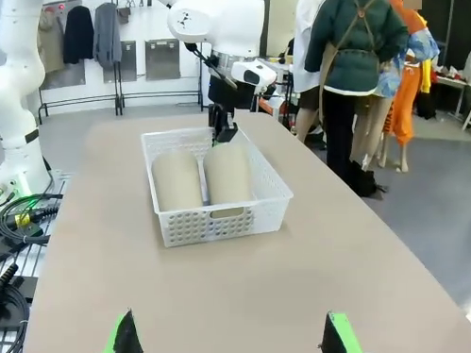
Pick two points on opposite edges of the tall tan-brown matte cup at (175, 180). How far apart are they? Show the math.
Real size ≈ 7.4 cm
Opposite edges: (154, 183), (199, 177)
Size in pixels = √((199 − 154)² + (183 − 177)²) = 45 px
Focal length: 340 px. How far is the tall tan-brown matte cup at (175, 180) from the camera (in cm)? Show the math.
Depth = focal length × real size / size in pixels = 340 × 7.4 / 45 = 55.9 cm
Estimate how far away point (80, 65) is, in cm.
346.4
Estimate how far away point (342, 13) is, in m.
1.54
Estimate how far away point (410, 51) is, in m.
1.81
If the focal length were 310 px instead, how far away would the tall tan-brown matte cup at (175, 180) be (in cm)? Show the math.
Depth = focal length × real size / size in pixels = 310 × 7.4 / 45 = 51.0 cm
